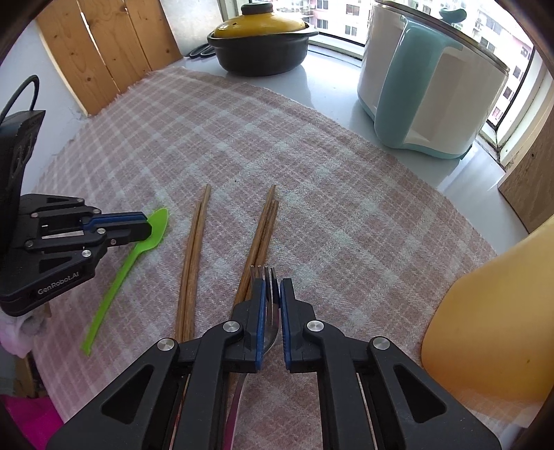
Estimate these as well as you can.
Question: Distance of the spot at pixel column 375, row 326 from the lens? Report lengths in metres. Return JSON.
Answer: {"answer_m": 0.126}

Question: Give me the depth of the spot at pixel column 296, row 132. Report lengths in metres. Return JSON.
Answer: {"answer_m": 0.202}

Question: Does the gap between the lens and the spoon at column 116, row 286 exceed 0.079 meters? Return JSON.
Answer: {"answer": true}

Question: Length of the straight line joining the spoon at column 116, row 286 and the spot at pixel column 359, row 189? Report lengths in metres. Return JSON.
Answer: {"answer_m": 0.233}

Question: the depth at the spot at pixel column 205, row 185? Report lengths in metres. Return JSON.
Answer: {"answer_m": 0.183}

Question: Which of these is closer to the viewer: the spot at pixel column 267, row 50 or the spot at pixel column 359, row 189? Return JSON.
Answer: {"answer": "spot at pixel column 359, row 189"}

Question: Next, the distance between the spot at pixel column 375, row 326 and the spot at pixel column 296, row 132. Report lengths in metres. Return JSON.
Answer: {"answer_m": 0.191}

